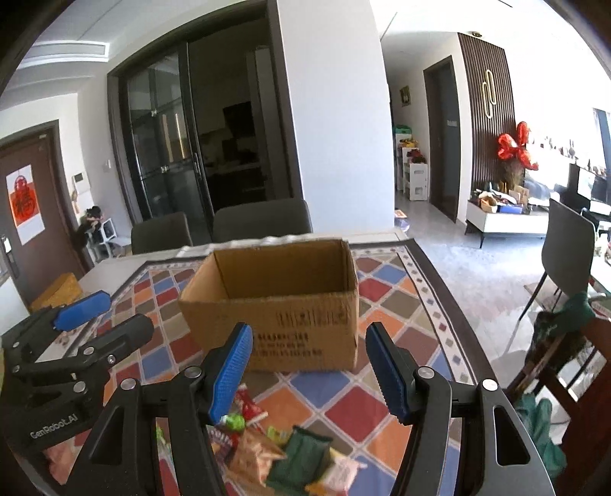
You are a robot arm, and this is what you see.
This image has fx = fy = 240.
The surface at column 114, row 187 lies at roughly 1.49 meters from the camera.
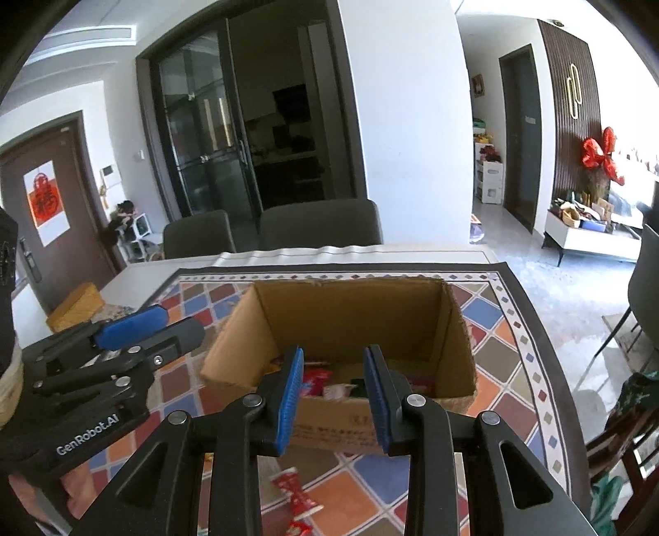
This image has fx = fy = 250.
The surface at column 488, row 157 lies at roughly 2.66 meters from the camera.
